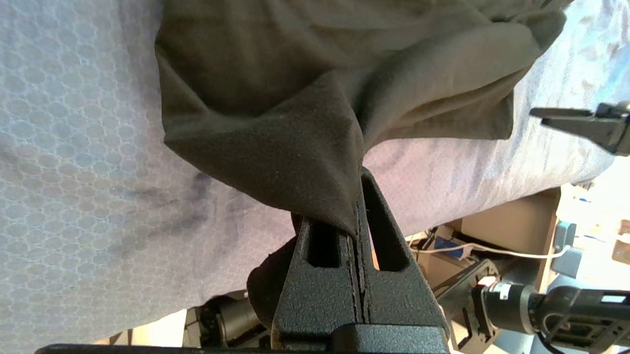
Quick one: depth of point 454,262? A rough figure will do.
Somewhere near 145 centimetres.

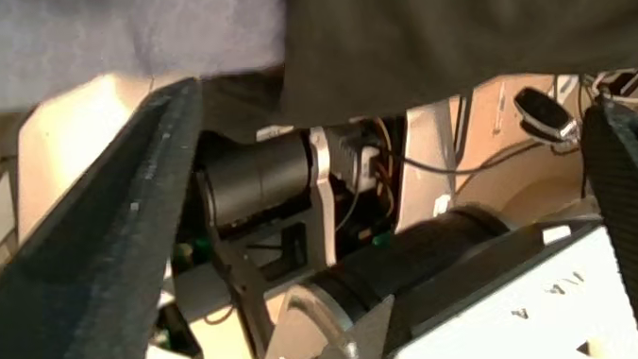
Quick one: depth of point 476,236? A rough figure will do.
Somewhere near 43 centimetres.

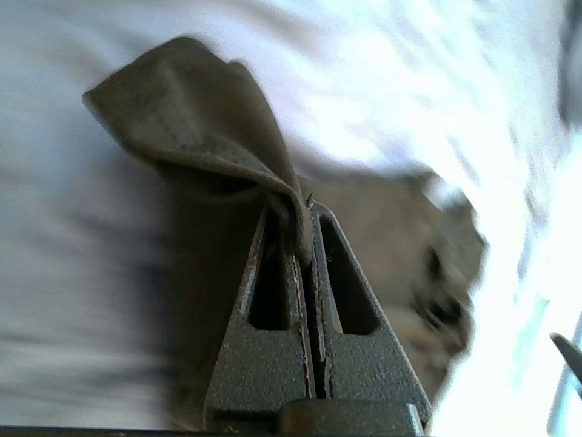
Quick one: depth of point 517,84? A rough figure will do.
Somewhere near 55 centimetres.

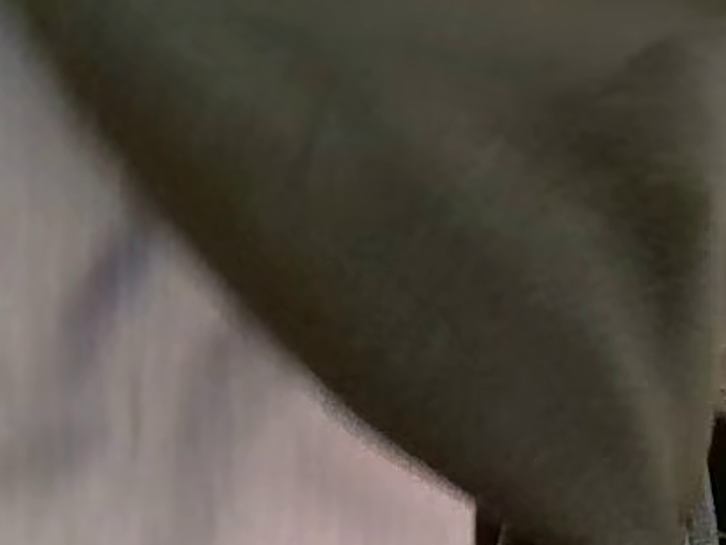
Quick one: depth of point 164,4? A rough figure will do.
Somewhere near 20 centimetres.

